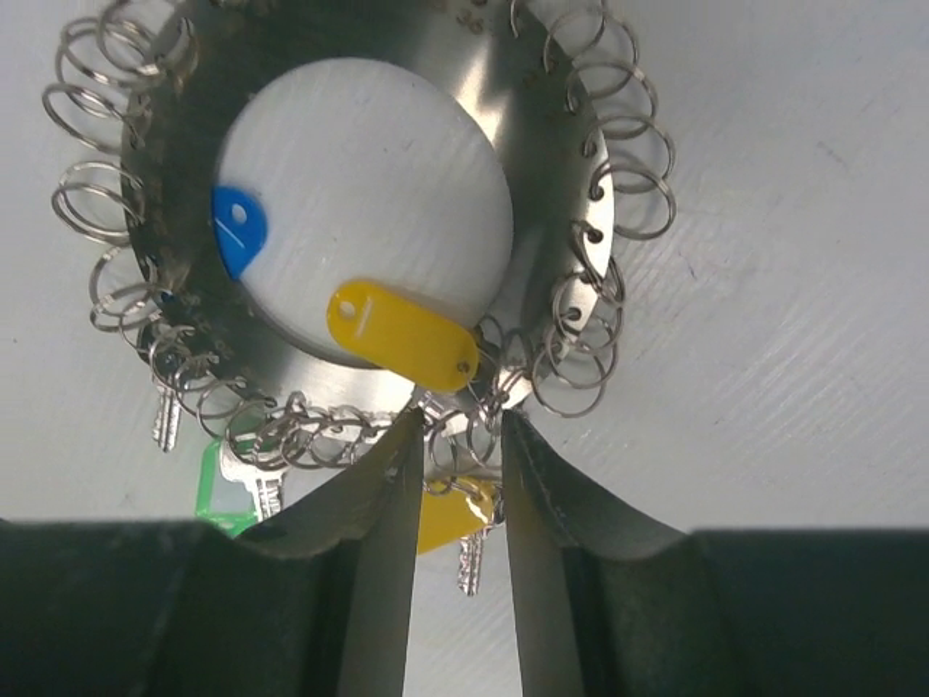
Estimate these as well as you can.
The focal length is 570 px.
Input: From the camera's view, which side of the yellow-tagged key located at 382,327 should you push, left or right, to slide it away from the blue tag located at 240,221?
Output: left
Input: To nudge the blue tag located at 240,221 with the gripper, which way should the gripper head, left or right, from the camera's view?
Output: left
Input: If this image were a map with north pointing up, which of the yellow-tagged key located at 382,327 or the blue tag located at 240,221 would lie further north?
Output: the blue tag
